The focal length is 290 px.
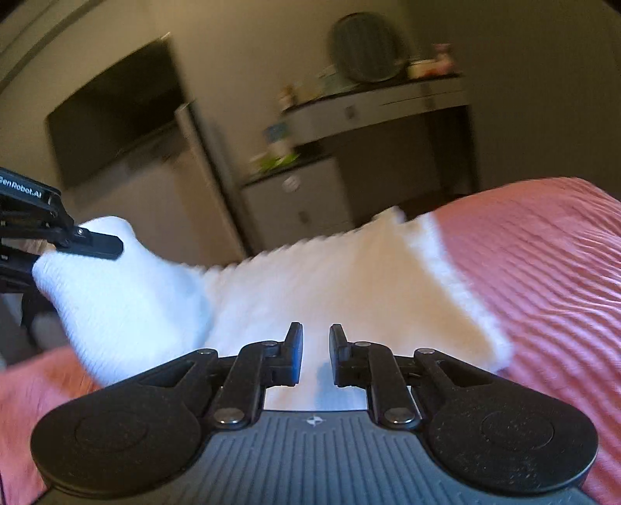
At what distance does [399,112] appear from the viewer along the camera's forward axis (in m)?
1.063

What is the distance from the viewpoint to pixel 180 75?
3.752 feet

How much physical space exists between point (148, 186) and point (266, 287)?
1522 millimetres

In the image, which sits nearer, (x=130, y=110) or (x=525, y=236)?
(x=525, y=236)

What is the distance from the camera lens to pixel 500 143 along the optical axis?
997mm

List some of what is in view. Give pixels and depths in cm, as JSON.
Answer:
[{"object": "garment", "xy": [349, 280], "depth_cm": 23.0}, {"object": "bedspread", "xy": [543, 272], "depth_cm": 17.5}]

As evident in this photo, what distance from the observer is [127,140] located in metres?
1.213

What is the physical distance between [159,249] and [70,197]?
735 mm

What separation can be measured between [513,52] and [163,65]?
1.608 m

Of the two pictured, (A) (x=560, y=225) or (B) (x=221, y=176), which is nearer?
(A) (x=560, y=225)

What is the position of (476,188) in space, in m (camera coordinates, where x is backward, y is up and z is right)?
(-1.312, 0.385, 0.851)

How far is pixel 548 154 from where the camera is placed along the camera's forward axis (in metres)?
0.762

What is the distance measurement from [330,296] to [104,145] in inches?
65.06

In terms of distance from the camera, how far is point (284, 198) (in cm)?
112.9

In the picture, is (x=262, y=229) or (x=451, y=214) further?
(x=262, y=229)

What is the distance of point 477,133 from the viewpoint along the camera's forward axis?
3.688 ft

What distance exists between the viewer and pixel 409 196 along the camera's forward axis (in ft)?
5.358

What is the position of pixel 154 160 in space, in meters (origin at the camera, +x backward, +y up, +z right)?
(-1.367, 0.563, -0.889)
